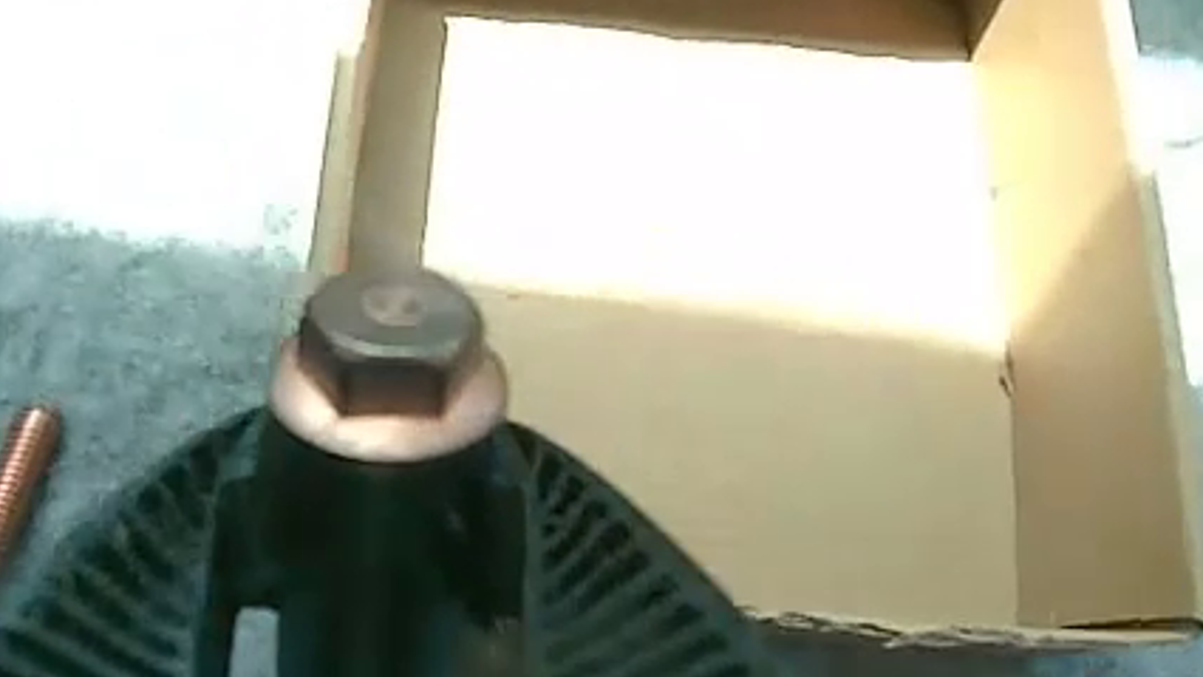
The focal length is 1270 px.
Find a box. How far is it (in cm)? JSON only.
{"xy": [751, 111], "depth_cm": 28.6}
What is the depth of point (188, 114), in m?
0.276
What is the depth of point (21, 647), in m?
0.090
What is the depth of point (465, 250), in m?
0.268
